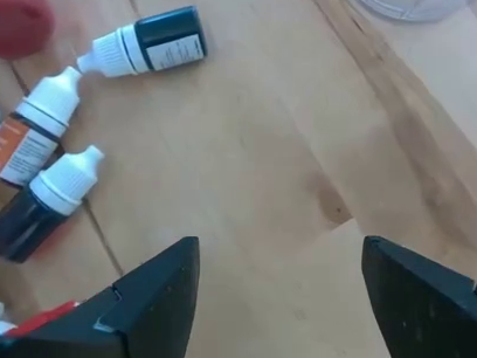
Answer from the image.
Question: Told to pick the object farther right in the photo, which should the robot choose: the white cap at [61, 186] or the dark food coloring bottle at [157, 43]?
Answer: the dark food coloring bottle

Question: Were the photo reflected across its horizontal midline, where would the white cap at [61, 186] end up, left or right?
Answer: left

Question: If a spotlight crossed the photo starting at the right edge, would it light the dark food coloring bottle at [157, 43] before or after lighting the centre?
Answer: after

